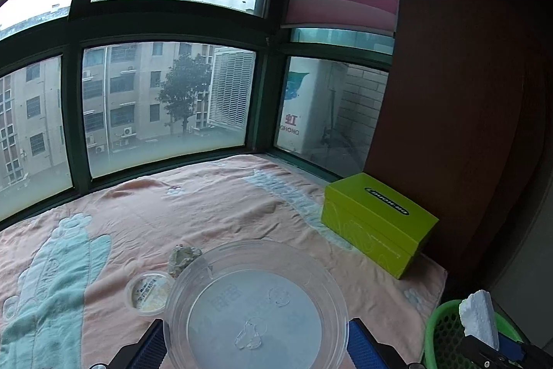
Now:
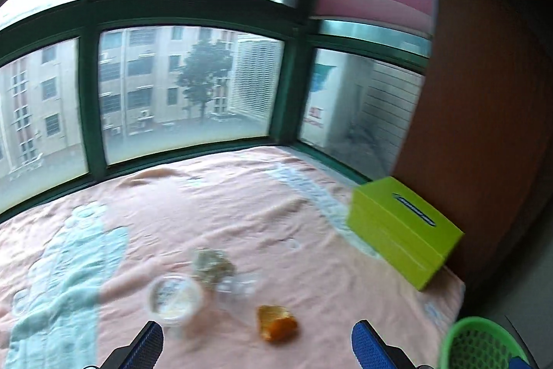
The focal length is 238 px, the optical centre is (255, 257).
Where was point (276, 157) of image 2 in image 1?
[253, 164]
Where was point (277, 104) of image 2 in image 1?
[252, 113]
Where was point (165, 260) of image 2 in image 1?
[146, 261]
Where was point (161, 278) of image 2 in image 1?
[140, 276]
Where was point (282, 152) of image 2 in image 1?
[259, 159]
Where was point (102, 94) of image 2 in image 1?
[86, 112]
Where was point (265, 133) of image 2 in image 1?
[242, 143]
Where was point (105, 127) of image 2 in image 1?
[89, 145]
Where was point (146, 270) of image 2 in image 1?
[127, 271]
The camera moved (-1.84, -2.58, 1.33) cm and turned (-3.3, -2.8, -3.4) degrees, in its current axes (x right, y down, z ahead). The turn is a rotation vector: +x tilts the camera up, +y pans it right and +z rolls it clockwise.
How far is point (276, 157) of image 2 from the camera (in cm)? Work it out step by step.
In image 1: (253, 164)
Lens distortion: too large to triangulate
Depth ≈ 67.5 cm
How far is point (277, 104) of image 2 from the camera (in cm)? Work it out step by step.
In image 1: (252, 113)
Lens distortion: too large to triangulate
Depth ≈ 69.3 cm
